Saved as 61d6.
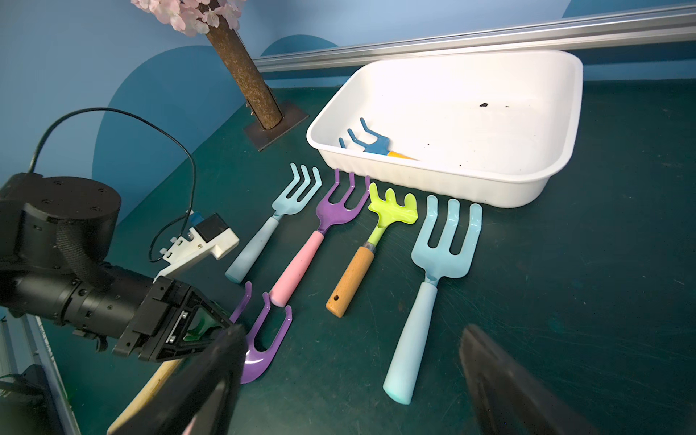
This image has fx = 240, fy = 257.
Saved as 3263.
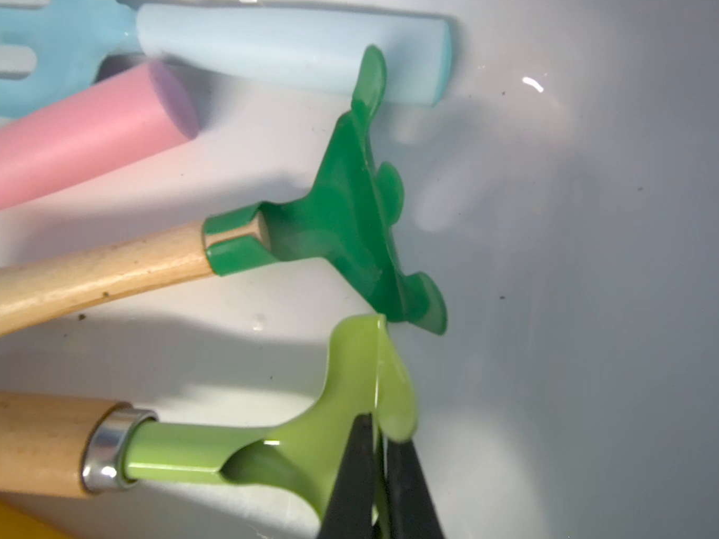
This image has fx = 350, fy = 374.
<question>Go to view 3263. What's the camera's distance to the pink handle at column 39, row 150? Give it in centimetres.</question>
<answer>11.3 centimetres</answer>
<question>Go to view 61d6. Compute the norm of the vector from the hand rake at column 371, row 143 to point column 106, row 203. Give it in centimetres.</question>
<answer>37.9 centimetres</answer>
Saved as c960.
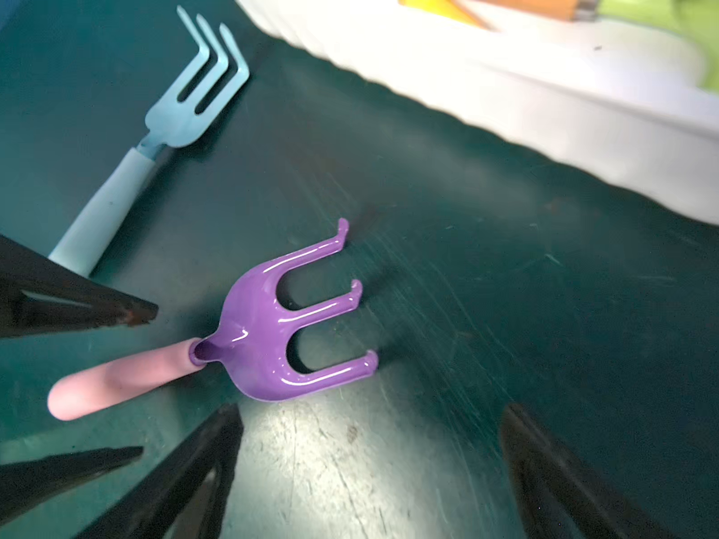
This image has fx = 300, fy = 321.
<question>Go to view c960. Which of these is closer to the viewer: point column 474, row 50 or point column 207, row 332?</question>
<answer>Point column 474, row 50</answer>
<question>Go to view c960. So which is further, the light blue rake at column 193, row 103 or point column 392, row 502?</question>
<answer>The light blue rake at column 193, row 103</answer>
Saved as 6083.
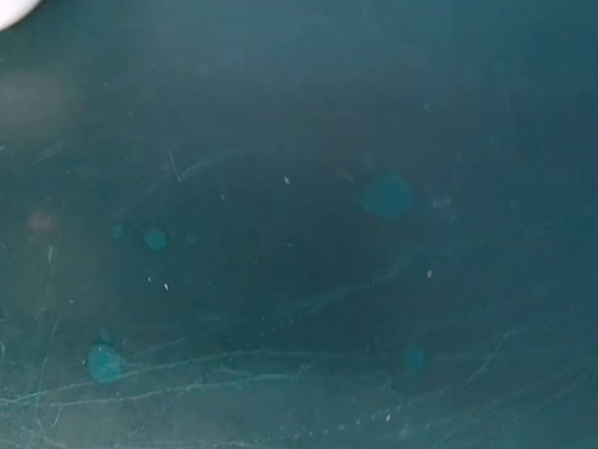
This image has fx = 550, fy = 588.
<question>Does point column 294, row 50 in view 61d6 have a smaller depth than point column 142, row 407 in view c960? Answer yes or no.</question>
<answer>No</answer>
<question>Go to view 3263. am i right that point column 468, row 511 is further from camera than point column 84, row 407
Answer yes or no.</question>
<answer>Yes</answer>
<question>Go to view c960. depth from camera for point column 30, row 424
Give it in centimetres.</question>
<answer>22.3 centimetres</answer>
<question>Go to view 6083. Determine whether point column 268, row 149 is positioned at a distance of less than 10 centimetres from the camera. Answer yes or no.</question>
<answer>No</answer>
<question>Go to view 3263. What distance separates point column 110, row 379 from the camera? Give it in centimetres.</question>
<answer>12.4 centimetres</answer>
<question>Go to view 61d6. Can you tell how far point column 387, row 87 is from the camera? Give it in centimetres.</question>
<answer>50.5 centimetres</answer>
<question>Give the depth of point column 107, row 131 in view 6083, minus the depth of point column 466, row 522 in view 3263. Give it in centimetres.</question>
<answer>8.6 centimetres</answer>
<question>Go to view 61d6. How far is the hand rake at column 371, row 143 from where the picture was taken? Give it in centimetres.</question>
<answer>46.7 centimetres</answer>
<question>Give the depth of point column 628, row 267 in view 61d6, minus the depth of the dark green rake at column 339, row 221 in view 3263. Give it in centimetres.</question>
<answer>13.5 centimetres</answer>
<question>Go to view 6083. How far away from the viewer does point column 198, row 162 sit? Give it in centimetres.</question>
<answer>21.0 centimetres</answer>
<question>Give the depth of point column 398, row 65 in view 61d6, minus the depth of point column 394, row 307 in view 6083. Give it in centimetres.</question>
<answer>26.7 centimetres</answer>
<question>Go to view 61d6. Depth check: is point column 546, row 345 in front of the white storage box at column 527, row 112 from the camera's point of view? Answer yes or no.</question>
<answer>Yes</answer>
